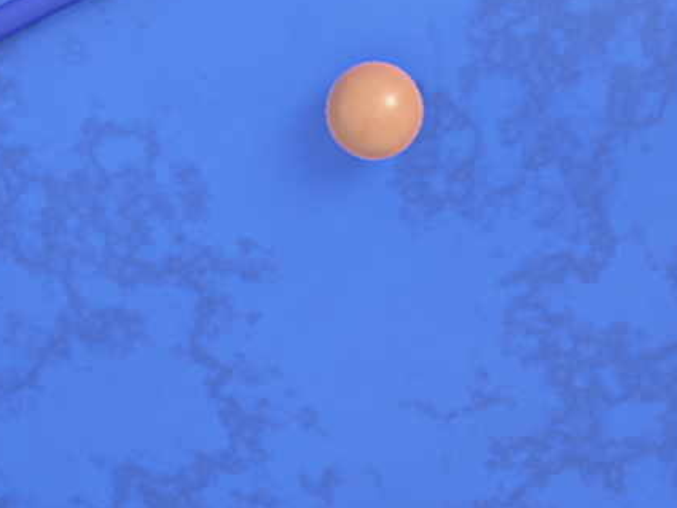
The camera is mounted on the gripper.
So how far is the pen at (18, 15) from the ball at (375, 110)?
3.8 inches.
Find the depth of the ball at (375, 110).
7.3 inches.
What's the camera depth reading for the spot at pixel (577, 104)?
8.2 inches.
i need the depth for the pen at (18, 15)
7.8 inches.
